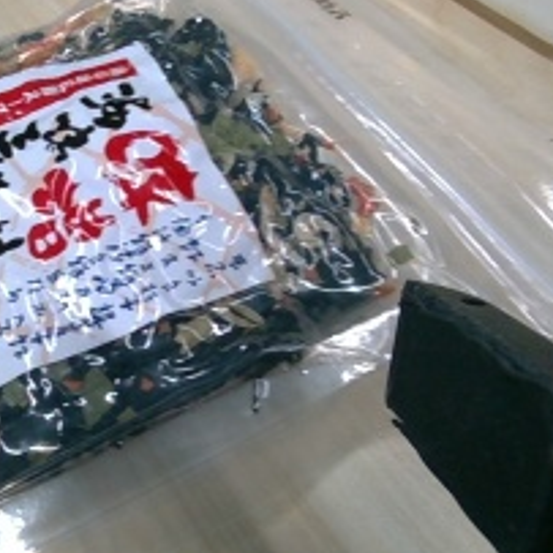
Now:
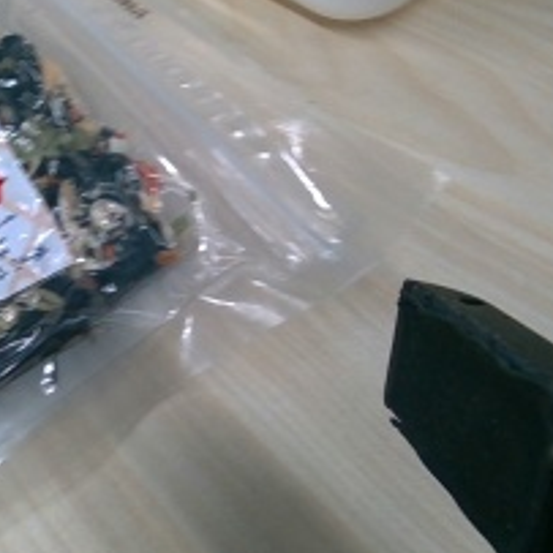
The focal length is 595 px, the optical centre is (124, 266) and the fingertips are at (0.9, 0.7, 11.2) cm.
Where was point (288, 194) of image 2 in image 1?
[532, 243]
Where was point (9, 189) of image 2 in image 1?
[202, 185]
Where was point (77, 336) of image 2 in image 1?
[284, 362]
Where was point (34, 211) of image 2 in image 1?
[231, 214]
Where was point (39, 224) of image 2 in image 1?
[237, 230]
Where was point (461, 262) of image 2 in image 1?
out of view
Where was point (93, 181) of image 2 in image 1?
[298, 191]
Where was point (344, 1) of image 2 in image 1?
out of view
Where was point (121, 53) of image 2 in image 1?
[320, 55]
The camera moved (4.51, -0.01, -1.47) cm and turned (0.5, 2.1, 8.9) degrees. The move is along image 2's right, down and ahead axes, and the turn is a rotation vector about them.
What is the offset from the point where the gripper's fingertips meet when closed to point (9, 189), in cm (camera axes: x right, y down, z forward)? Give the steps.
In image 1: (202, 185)
Lens distortion: small
Corrected for the turn = (202, 185) rotated by (-0.5, -2.1, -8.9) degrees = (167, 181)
Shift in x = 167 - 9 = 158 px
Pixels from centre = 167 - 124 = 43 px
Depth = (focal length · move right - pixels from centre · move ahead) / shift = (595 · 4.51 - 43 · (-1.47)) / 158 = (2683.45 - (-63.21)) / 158 = 2746.66 / 158 = 17.4 cm
Right of the camera = (x - centre x) · depth / focal length = (9 - 124) · 17.4 / 595 = -3.4 cm
Down from the camera = (y - centre y) · depth / focal length = (189 - 266) · 17.4 / 595 = -2.3 cm
Offset = (right, down, depth) - fingertips = (-3.4, -2.3, 17.4) - (0.9, 0.7, 11.2) = (-4.3, -3.0, 6.2) cm
Would the fingertips close on that exact spot? no
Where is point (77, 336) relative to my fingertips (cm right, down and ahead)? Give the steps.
In image 1: (284, 362)
Lens distortion: small
Corrected for the turn = (284, 362) rotated by (-0.5, -2.1, -8.9) degrees = (274, 342)
Shift in x = 274 - 77 = 197 px
Pixels from centre = 274 - 124 = 150 px
Depth = (focal length · move right - pixels from centre · move ahead) / shift = (595 · 4.51 - 150 · (-1.47)) / 197 = (2683.45 - (-220.5)) / 197 = 2903.95 / 197 = 14.7 cm
Right of the camera = (x - centre x) · depth / focal length = (77 - 124) · 14.7 / 595 = -1.2 cm
Down from the camera = (y - centre y) · depth / focal length = (336 - 266) · 14.7 / 595 = 1.7 cm
Offset = (right, down, depth) - fingertips = (-1.2, 1.7, 14.7) - (0.9, 0.7, 11.2) = (-2.1, 1.0, 3.5) cm
Would the fingertips close on that exact spot? no
